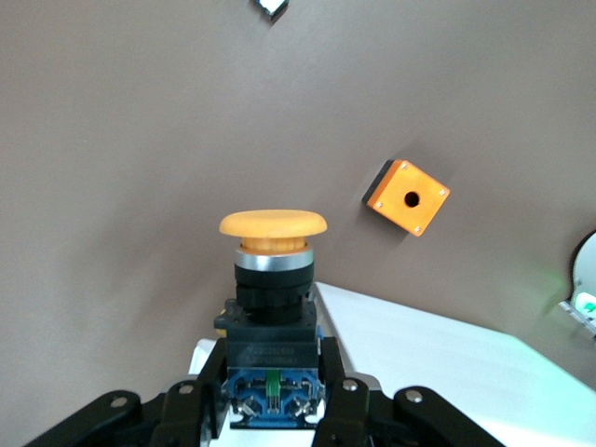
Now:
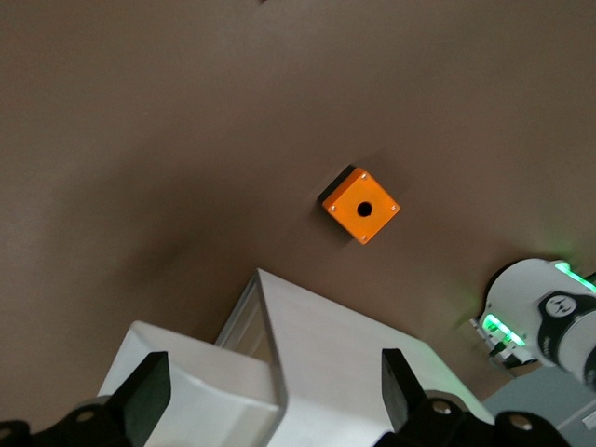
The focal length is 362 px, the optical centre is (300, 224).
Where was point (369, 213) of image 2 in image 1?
[417, 203]
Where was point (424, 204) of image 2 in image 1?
[476, 184]
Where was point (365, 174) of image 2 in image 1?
[405, 163]
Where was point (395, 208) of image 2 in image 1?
[444, 192]
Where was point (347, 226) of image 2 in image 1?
[397, 220]
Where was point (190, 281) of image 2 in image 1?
hidden
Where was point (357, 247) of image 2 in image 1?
[413, 241]
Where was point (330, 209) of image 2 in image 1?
[375, 205]
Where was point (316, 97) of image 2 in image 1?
[340, 100]
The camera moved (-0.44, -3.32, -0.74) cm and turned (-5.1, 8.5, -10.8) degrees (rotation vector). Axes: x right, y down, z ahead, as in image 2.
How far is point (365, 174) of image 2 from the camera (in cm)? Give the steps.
Same point in image 1: (405, 163)
Lens distortion: small
With the camera's turn undone = (405, 163) rotated by (5.1, -8.5, 10.8) degrees = (363, 148)
Disparity in y = 148 - 174 = -26 px
Pixels from centre = 148 - 224 = -76 px
Depth = (focal length * move down - pixels from centre * move ahead) / disparity = (362 * (-3.32) - (-76) * (-0.74)) / (-26) = (-1201.84 - 56.24) / (-26) = -1258.08 / (-26) = 48.4 cm
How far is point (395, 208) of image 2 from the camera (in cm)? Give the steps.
Same point in image 1: (444, 192)
Lens distortion: small
With the camera's turn undone = (444, 192) rotated by (5.1, -8.5, 10.8) degrees = (392, 183)
Disparity in y = 183 - 208 = -25 px
Pixels from centre = 183 - 224 = -41 px
Depth = (focal length * move down - pixels from centre * move ahead) / disparity = (362 * (-3.32) - (-41) * (-0.74)) / (-25) = (-1201.84 - 30.34) / (-25) = -1232.18 / (-25) = 49.3 cm
